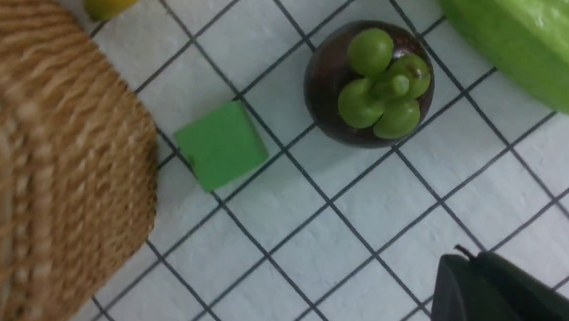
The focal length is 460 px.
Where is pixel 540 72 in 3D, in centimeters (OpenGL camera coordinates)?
(11.8, 4.1, -21.7)

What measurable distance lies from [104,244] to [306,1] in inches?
6.60

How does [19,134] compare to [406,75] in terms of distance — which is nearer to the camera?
[19,134]

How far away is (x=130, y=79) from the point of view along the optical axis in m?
0.269

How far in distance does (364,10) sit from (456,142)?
90 millimetres

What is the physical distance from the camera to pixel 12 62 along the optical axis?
6.66 inches

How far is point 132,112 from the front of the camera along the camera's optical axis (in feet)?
0.798

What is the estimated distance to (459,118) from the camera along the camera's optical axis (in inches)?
10.26

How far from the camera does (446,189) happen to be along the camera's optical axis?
0.261m

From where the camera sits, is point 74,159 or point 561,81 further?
point 561,81

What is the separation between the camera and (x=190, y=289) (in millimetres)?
270

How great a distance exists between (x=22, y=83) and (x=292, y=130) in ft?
0.455

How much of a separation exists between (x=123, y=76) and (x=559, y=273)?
10.61 inches

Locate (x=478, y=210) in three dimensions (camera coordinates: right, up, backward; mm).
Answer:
(109, -28, -260)

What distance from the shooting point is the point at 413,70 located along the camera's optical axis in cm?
19.6

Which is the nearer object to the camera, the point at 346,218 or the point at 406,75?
the point at 406,75

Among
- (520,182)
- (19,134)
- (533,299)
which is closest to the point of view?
(533,299)

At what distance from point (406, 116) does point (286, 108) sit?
0.080 m

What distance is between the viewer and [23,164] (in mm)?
148

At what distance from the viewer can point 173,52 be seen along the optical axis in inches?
10.56

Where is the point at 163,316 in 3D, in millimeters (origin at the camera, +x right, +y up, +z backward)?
(-70, -91, -271)

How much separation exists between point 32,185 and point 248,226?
0.135 metres

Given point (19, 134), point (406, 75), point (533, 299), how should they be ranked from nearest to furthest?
point (533, 299) → point (19, 134) → point (406, 75)
